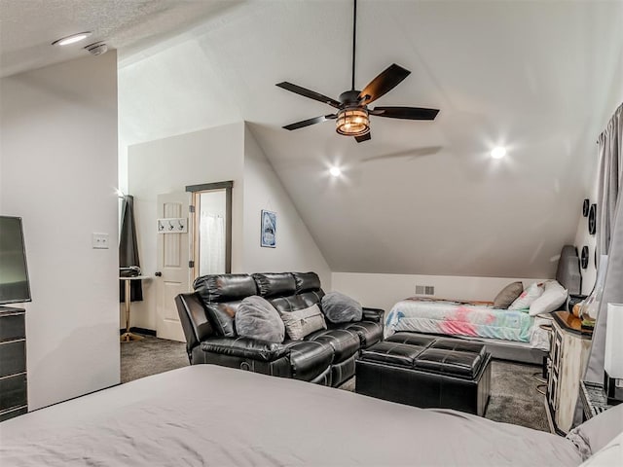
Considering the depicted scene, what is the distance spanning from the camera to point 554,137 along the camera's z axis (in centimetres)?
366

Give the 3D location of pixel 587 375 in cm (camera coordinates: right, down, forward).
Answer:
(155, 79, 209)

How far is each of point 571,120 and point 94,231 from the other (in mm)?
4337

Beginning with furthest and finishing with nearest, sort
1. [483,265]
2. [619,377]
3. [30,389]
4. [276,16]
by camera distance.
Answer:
[483,265] → [276,16] → [30,389] → [619,377]

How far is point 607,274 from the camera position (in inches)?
85.0

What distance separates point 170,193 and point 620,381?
4938mm

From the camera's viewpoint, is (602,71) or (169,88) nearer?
(602,71)

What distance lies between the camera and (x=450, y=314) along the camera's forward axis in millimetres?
4688

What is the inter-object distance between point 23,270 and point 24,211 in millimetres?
596

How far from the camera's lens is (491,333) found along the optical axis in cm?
442

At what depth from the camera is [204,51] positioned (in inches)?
156

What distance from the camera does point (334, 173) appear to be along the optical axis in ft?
16.3

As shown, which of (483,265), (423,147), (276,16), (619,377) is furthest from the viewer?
(483,265)

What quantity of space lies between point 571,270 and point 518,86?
2498mm

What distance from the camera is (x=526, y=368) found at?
4152 millimetres

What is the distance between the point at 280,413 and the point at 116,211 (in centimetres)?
268

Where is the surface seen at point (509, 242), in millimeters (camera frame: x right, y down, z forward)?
(2643, 123, 4988)

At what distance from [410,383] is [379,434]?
1.71m

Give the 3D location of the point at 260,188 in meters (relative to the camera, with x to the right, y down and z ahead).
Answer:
(-0.67, -0.60, 4.94)

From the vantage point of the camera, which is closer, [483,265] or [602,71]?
[602,71]

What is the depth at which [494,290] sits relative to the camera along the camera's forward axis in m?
5.54

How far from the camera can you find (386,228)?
17.8 ft

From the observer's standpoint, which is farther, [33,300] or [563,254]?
[563,254]
